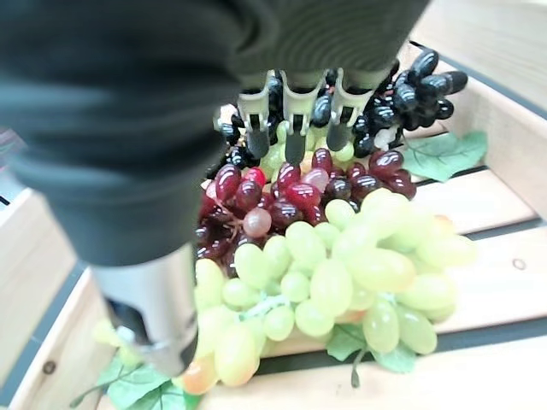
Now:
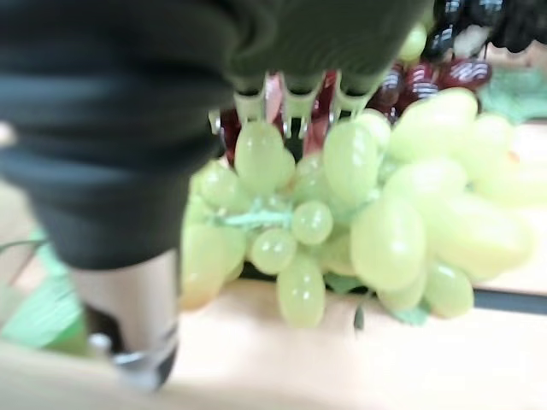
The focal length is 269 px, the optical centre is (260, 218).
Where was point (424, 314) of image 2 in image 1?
[411, 370]
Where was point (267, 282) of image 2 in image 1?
[281, 376]
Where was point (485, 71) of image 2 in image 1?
[396, 156]
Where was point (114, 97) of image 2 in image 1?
on the gripper
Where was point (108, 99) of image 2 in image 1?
on the gripper
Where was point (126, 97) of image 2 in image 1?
on the gripper
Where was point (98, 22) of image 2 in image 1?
on the gripper
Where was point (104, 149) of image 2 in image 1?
on the gripper
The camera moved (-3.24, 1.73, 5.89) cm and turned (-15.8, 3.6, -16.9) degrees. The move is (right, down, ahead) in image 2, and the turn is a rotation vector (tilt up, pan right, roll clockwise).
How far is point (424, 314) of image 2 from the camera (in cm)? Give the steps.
Same point in image 1: (411, 370)
Lens distortion: small
Corrected for the turn = (411, 370) rotated by (15.8, -3.6, 16.9) degrees = (341, 310)
Shift in x = 341 - 424 = -83 px
Pixels from centre = 341 - 260 = 81 px
Depth = (focal length · move right - pixels from centre · move ahead) / shift = (269 · (-3.24) - 81 · 5.89) / (-83) = (-871.56 - 477.09) / (-83) = -1348.65 / (-83) = 16.2 cm
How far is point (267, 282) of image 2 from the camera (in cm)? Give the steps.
Same point in image 1: (281, 376)
Lens distortion: small
Corrected for the turn = (281, 376) rotated by (15.8, -3.6, 16.9) degrees = (231, 286)
Shift in x = 231 - 267 = -36 px
Pixels from centre = 231 - 260 = -29 px
Depth = (focal length · move right - pixels from centre · move ahead) / shift = (269 · (-3.24) - (-29) · 5.89) / (-36) = (-871.56 - (-170.81)) / (-36) = -700.75 / (-36) = 19.5 cm
